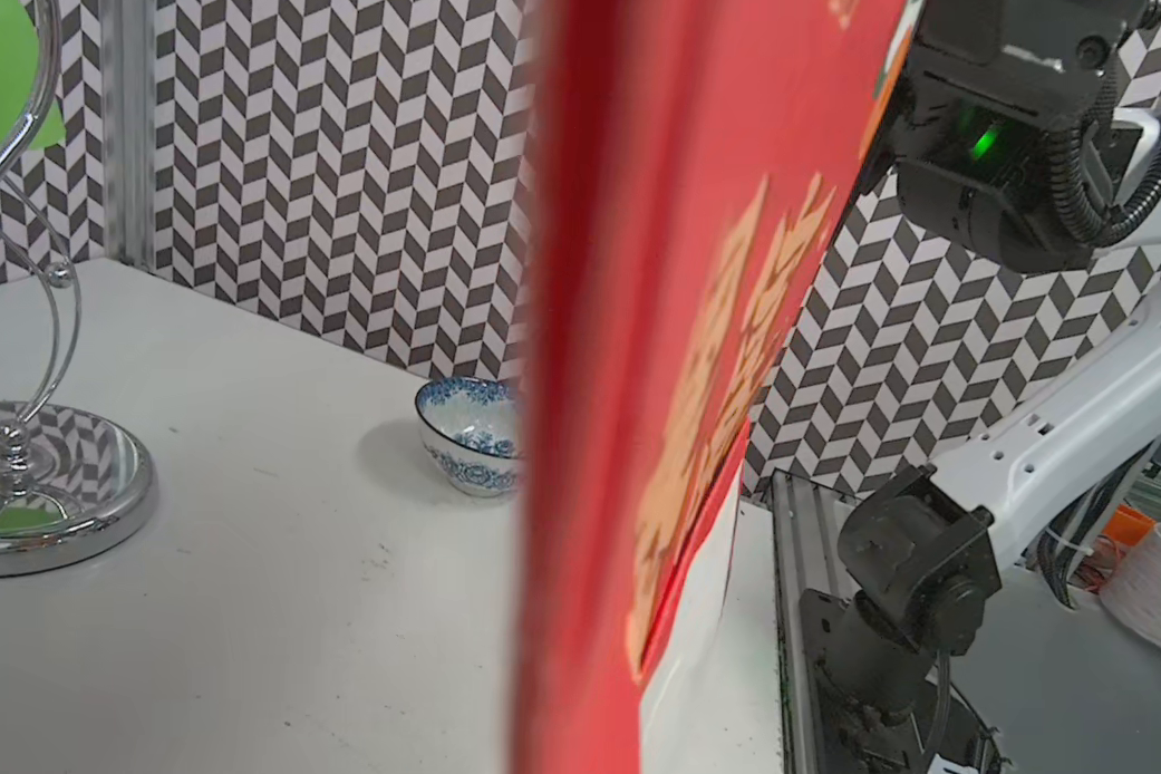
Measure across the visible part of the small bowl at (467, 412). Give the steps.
Actual span ≈ 10.1 cm
Edges: (464, 377), (473, 495)
Apparent span = √((473 - 464)² + (495 - 377)²) = 118 px
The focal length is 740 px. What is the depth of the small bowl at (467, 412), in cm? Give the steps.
Distance from the camera = focal length · actual span / apparent span = 740 · 10.1 / 118 = 63.3 cm
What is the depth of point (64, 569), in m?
0.411
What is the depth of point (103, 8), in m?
0.687
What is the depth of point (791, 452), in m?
0.775
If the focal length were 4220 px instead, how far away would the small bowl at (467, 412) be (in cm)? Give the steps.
Distance from the camera = focal length · actual span / apparent span = 4220 · 10.1 / 118 = 361.2 cm
